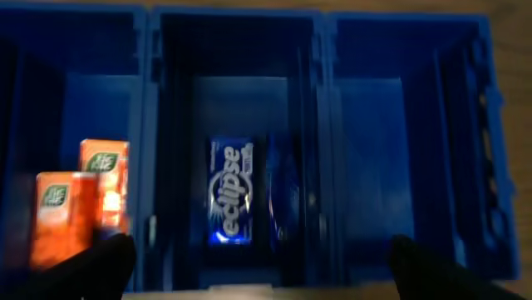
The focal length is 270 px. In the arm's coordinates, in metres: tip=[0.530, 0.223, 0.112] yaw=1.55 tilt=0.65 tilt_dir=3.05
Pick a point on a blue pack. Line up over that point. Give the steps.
Blue pack: at (230, 192)
Spot straight below the gripper: (258, 216)
Error right in the picture ~ -0.020 m
Error up in the picture ~ 0.017 m
Picture right, in the arm's axes = (cos(yaw), sin(yaw)) = (cos(1.55), sin(1.55)) = (0.021, 1.000)
Picture up, in the arm's axes = (-sin(yaw), cos(yaw)) = (-1.000, 0.021)
Move = error right * picture right + error up * picture up = -0.020 * (0.021, 1.000) + 0.017 * (-1.000, 0.021) = (-0.017, -0.020) m
Target = tip + move = (0.530, 0.223) + (-0.017, -0.020) = (0.513, 0.203) m
Distance to move = sqrt((-0.017)**2 + (-0.020)**2) = 0.026 m
Lined up already (within 0.02 m)? 0.026 >= 0.02, so no
